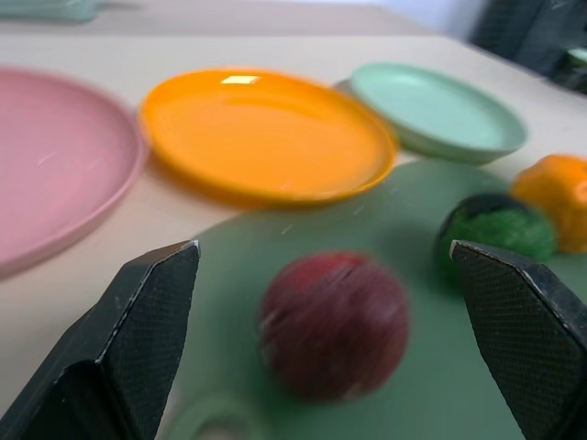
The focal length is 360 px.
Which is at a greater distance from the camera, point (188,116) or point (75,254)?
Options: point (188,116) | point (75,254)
point (188,116)
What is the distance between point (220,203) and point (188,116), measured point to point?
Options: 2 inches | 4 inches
4 inches
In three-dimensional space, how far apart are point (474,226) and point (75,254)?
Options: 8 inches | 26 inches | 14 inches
8 inches
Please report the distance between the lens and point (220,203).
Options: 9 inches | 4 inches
9 inches
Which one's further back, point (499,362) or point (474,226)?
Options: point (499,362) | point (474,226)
point (474,226)
